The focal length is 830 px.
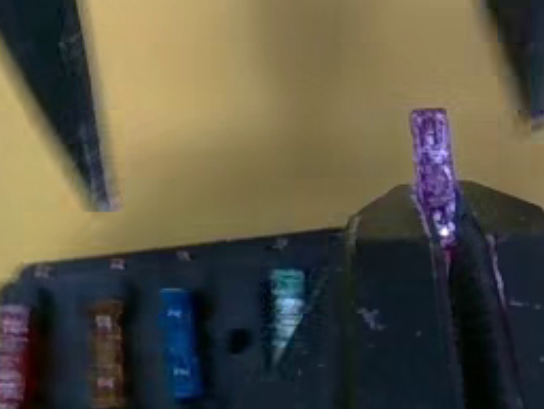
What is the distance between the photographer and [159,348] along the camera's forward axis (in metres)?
0.16

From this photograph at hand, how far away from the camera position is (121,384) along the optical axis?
0.15 m

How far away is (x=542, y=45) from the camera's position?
0.465 ft

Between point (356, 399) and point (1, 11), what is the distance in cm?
9.6

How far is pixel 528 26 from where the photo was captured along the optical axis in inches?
5.60

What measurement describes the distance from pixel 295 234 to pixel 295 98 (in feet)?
0.14

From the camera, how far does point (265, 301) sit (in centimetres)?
16.1

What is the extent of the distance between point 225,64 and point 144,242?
0.05 metres

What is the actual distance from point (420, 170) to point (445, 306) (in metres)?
0.03

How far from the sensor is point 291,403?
2.59 inches

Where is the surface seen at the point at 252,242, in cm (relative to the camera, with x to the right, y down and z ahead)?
(-0.3, 0.7, 17.3)

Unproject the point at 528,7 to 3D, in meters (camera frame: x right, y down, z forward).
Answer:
(0.045, -0.035, 0.142)

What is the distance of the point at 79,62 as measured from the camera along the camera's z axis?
0.445 feet

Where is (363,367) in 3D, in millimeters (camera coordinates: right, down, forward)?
(7, 12, 65)

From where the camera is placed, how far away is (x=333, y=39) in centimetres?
20.8

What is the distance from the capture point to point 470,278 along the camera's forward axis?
7.6 centimetres
